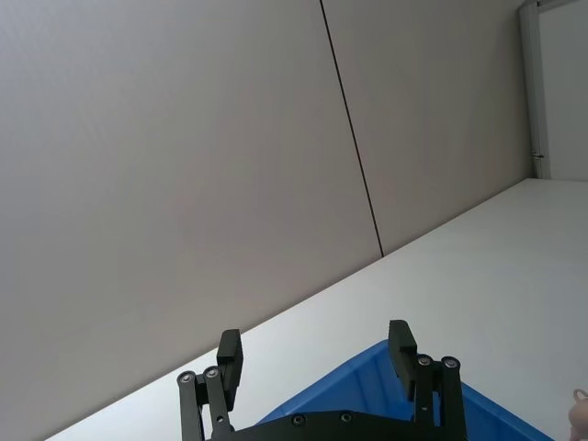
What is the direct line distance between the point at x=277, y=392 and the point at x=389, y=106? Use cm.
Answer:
About 46.8 centimeters.
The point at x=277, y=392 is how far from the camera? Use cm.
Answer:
Maybe 41.8 centimeters.
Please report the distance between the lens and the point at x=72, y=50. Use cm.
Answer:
Close to 41.1 centimeters.
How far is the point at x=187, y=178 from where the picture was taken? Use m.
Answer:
I'd say 0.486 meters.
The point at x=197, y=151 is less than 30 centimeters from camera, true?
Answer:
no
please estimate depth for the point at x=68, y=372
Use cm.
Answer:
Somewhere near 44.6 centimeters.
